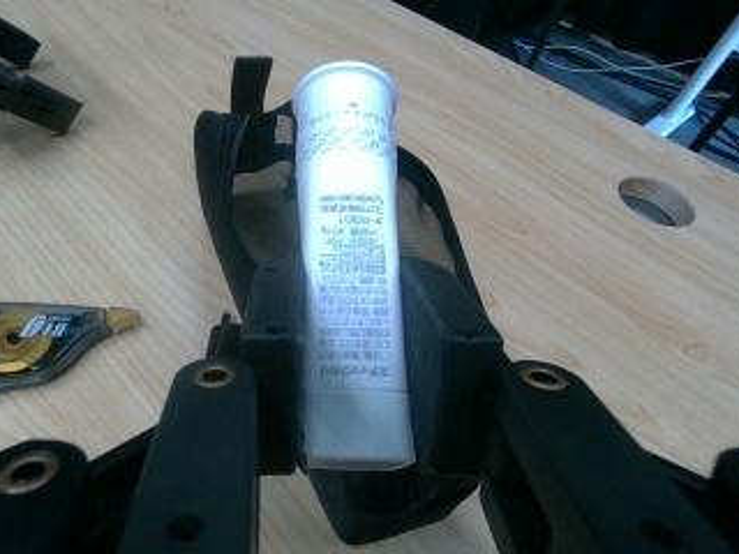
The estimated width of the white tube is 2 centimetres.
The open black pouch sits 29 centimetres from the camera.
